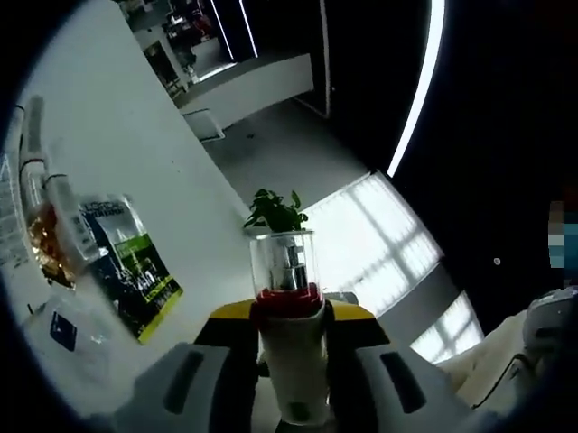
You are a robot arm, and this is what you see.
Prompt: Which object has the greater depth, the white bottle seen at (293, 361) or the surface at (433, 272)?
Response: The surface at (433, 272) is deeper.

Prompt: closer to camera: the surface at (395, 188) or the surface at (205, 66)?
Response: Closer: the surface at (395, 188)

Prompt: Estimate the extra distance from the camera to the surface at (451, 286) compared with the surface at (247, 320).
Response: About 1.88 metres.

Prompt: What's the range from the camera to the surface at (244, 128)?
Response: That's 3.36 metres.

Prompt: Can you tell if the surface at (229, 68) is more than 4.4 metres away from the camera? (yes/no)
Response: No.

